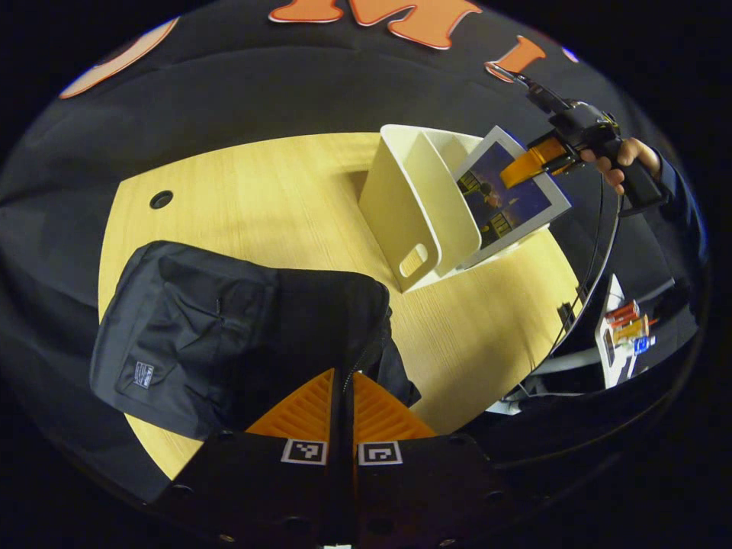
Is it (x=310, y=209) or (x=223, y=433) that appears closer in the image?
(x=223, y=433)

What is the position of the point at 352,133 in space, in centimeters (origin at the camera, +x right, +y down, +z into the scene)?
(-2.8, -48.1, 61.8)

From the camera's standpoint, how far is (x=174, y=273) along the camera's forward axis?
0.885ft

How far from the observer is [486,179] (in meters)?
0.321

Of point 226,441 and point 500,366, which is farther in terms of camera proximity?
point 500,366

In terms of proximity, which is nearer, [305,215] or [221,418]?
[221,418]

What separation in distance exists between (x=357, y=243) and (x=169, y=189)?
458 millimetres

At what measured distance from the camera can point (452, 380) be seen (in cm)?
37.0

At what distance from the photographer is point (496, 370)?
1.315ft

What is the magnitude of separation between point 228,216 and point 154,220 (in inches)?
7.05

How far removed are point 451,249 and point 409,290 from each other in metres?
0.107

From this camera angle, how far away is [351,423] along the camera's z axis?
0.283 ft

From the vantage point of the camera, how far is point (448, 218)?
37.7 cm

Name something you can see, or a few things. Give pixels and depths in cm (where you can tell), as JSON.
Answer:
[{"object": "black schoolbag", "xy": [190, 329], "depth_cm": 25.5}, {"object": "wooden table", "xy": [281, 198], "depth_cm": 44.6}, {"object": "white bookshelf", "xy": [415, 206], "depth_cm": 30.8}, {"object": "white stand", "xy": [614, 370]}]

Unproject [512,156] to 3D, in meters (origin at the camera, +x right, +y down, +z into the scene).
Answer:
(0.211, -0.187, 0.262)

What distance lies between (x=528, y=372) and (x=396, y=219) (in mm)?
470

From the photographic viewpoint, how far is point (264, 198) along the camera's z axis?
43.6 cm

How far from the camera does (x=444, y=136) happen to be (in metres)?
0.387
